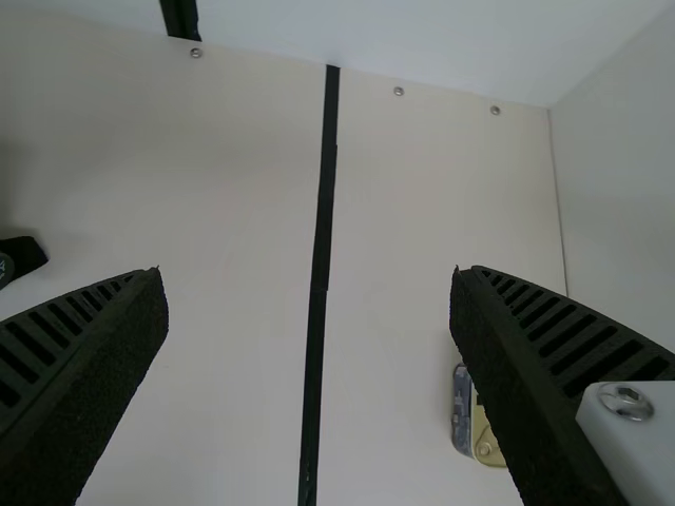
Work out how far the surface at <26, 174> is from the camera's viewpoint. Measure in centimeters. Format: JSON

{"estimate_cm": 41.7}

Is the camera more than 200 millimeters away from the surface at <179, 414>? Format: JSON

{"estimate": true}

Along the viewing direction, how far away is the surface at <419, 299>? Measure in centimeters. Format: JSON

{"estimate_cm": 46.8}

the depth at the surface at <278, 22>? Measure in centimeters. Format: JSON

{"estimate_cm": 47.0}

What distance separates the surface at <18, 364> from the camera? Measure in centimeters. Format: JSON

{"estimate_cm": 7.4}

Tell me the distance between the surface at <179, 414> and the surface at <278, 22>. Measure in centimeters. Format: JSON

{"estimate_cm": 43.1}

